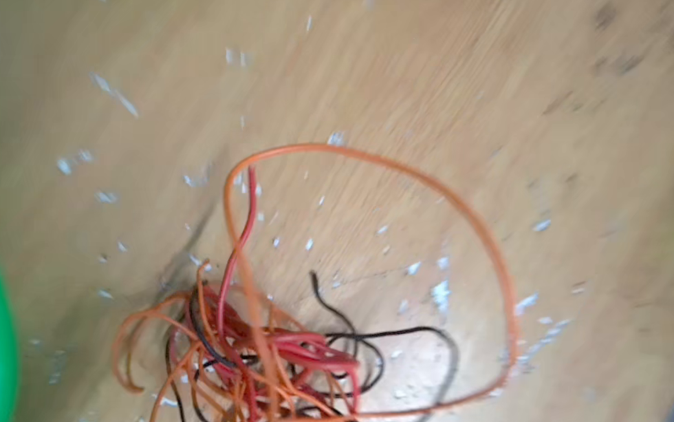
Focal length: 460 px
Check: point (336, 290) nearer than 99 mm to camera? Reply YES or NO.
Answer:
NO
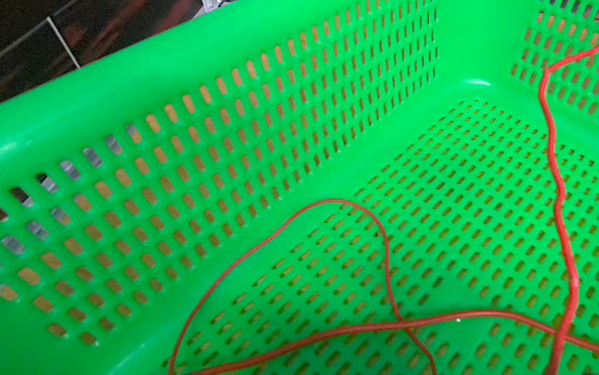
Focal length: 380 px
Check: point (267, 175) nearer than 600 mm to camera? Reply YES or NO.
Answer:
YES
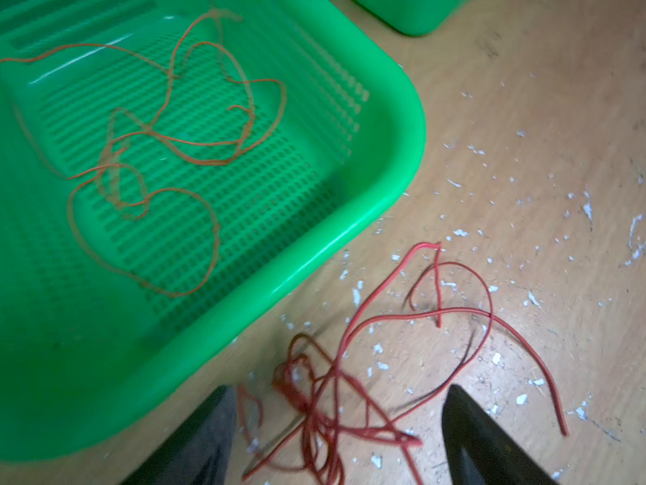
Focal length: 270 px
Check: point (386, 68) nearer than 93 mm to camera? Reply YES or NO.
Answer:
NO
